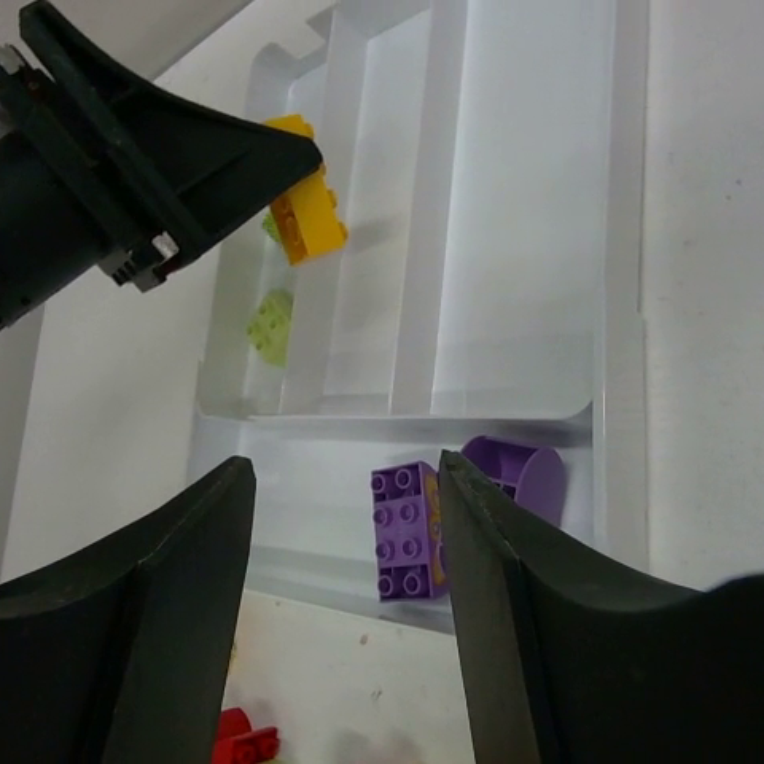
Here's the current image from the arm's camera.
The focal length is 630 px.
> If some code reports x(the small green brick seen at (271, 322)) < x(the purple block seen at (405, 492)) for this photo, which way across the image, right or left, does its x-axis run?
right
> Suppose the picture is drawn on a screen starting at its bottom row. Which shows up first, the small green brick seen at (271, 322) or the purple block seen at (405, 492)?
the purple block
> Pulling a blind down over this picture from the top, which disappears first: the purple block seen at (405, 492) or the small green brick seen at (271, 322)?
the small green brick
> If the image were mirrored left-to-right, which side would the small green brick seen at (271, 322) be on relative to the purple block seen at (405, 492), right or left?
right
